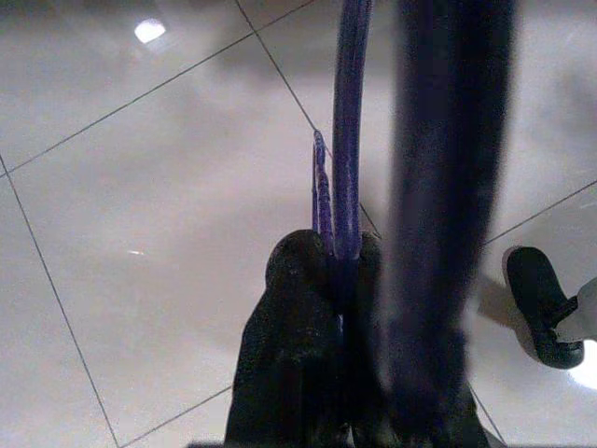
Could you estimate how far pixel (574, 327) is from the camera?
505 mm.
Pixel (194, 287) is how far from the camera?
674 mm.
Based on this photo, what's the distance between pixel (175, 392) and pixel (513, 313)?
580 mm.
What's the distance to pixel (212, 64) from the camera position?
753 mm.
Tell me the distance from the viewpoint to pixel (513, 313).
611 mm.
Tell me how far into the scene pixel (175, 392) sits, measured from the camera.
650 mm.
